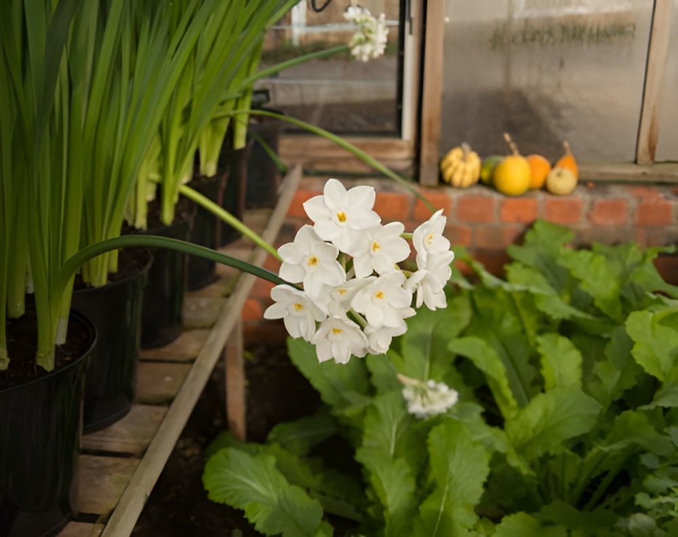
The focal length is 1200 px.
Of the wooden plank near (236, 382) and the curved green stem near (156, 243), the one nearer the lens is the curved green stem.
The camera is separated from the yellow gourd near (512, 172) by 7.1 feet.
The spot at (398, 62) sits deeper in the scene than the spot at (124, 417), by 2.8 feet.
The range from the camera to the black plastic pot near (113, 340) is 4.4 feet.
